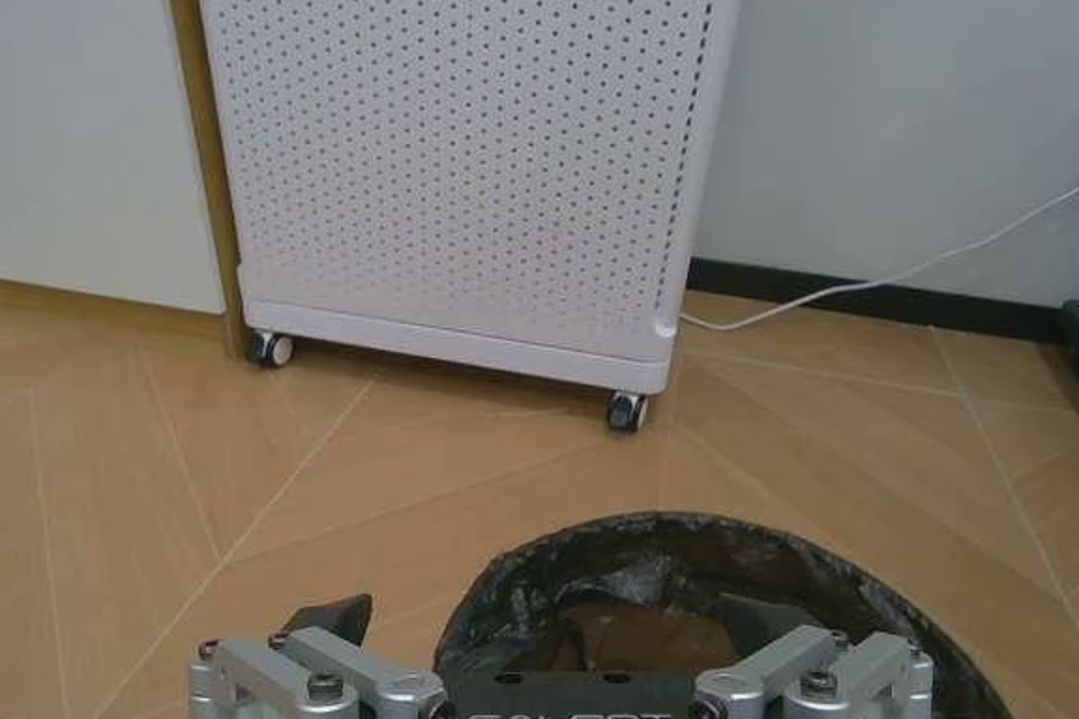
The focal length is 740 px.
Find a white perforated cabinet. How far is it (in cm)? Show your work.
Position in the image: (469, 167)
Edge pixels: (233, 202), (699, 202)
Apparent size = 699 - 233 = 466 px
True size ≈ 54.7 cm
Distance from the camera = focal length * true size / apparent size = 740 * 54.7 / 466 = 86.9 cm
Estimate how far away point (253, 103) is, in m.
0.818
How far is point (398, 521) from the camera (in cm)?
77.3
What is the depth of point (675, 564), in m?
0.407
